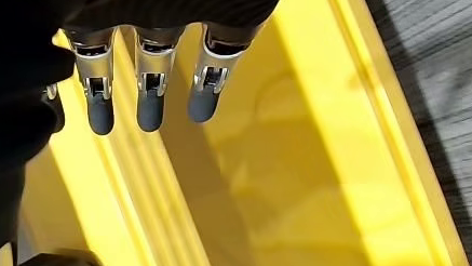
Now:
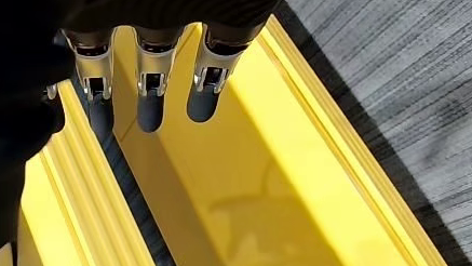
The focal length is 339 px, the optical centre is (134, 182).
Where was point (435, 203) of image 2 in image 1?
[437, 120]
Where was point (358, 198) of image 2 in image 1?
[367, 108]
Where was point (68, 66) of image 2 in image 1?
on the gripper
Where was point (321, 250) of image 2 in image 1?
[318, 160]
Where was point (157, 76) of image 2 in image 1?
on the gripper
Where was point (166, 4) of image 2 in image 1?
on the gripper
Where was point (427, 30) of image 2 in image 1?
out of view
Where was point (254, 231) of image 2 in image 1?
[254, 141]
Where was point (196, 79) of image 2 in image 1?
on the gripper
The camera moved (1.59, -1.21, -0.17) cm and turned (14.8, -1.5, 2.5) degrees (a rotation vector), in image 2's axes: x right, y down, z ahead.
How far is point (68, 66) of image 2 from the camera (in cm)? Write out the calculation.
In image 1: it moves with the camera, so can't triangulate
Depth: about 6.1 cm
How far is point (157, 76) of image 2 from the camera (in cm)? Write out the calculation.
In image 1: it moves with the camera, so can't triangulate
Depth: about 15.8 cm
